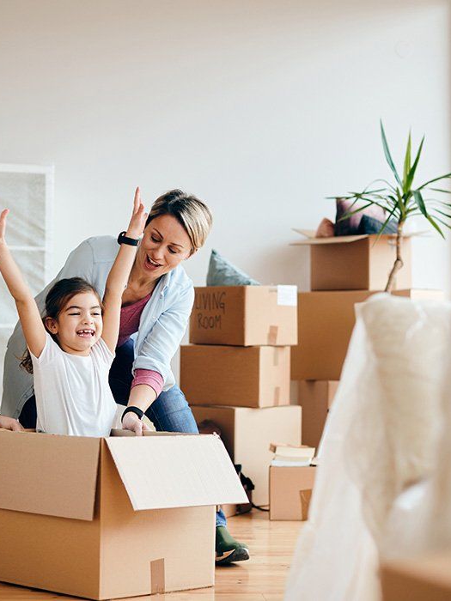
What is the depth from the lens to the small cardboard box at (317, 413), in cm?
394.5
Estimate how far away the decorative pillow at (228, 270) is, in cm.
370.3
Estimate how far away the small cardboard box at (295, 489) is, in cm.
325.4
